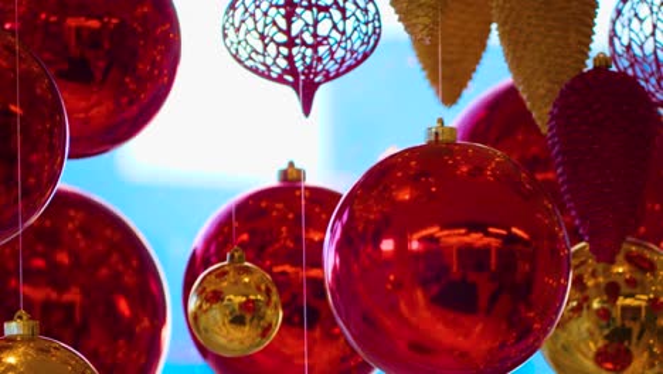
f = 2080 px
Input: Distance, the gold bauble located at (234, 308) to the glossy red ornament located at (513, 139) in cm? Round it. Say it as you would aloud.
Output: twenty-eight centimetres
Input: I wonder if the spot at (77, 21) is further away from the camera than the gold bauble located at (234, 308). True or false?
Output: false
Input: Can you measure the spot at (655, 259) to the spot at (77, 21) in cm? Round it. Say it as you would aloud.
Output: forty-seven centimetres
Input: Now find how far the spot at (353, 33) is from the spot at (514, 4). Answer in cm. Round it. Say it as you would aloud.
Output: fourteen centimetres
Input: i need the depth for the glossy red ornament located at (513, 139)
Answer in cm. Round it. Say it as you would aloud.
Output: one hundred seventy-nine centimetres
Input: Could you estimate how far the spot at (353, 33) is from the camera in cm? Round it. Say it as you would aloud.
Output: one hundred sixty centimetres
